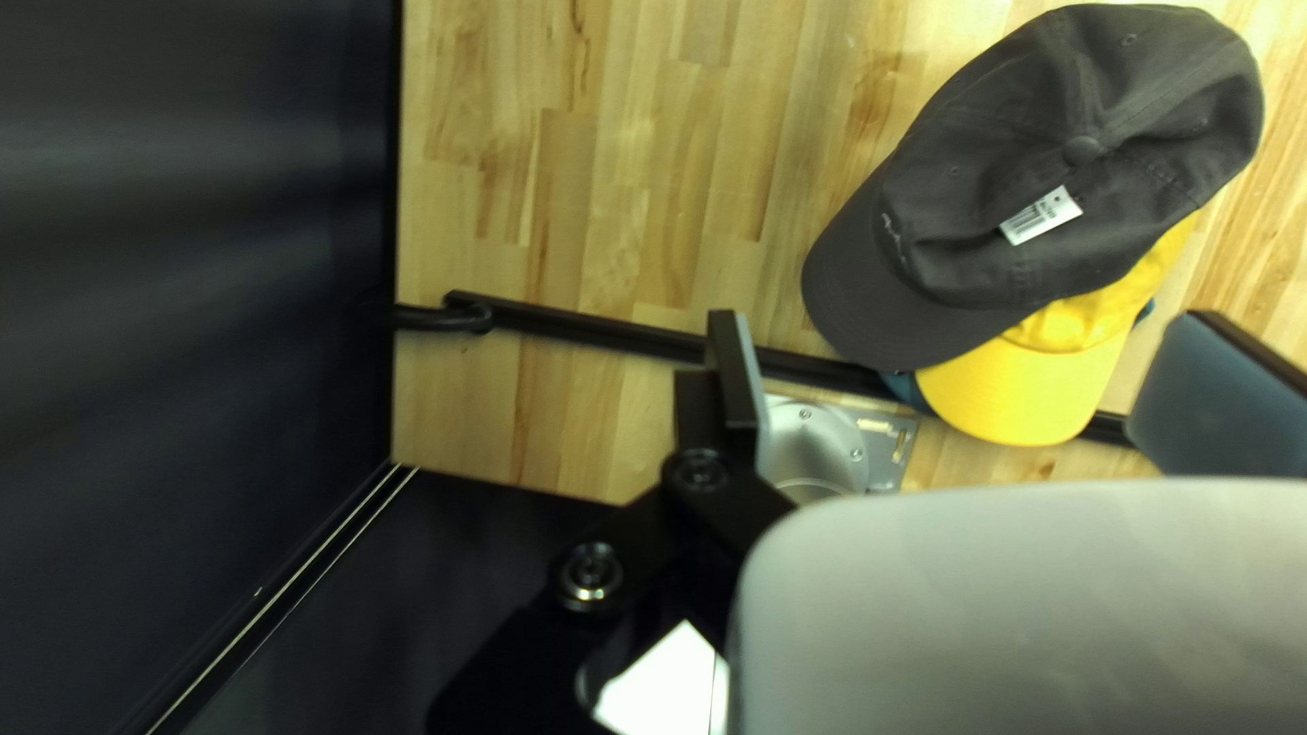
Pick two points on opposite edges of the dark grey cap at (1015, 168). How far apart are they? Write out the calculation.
Real size ~ 15.6 cm
Edge pixels: (943, 87), (1115, 280)
Size in pixels = sqrt((1115 - 943)**2 + (280 - 87)**2) = 259 px
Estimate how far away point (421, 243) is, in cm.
60.1
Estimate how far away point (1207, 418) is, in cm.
13.0
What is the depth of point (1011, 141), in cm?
41.6
